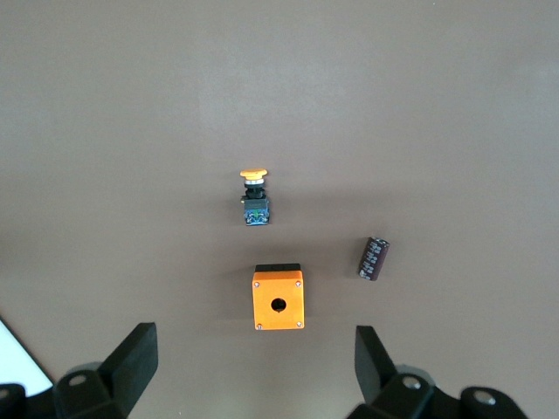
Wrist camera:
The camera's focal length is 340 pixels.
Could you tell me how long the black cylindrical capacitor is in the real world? 6.4 cm
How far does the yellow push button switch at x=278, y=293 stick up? 5.4 cm
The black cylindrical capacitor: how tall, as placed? 2.9 cm
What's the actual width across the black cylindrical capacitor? 3.3 cm
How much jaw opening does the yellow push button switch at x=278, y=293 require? 7.2 cm
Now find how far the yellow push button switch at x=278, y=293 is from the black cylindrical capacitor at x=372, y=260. 15.0 cm
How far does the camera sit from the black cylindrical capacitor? 50.8 cm
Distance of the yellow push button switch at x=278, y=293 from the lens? 48.8 cm
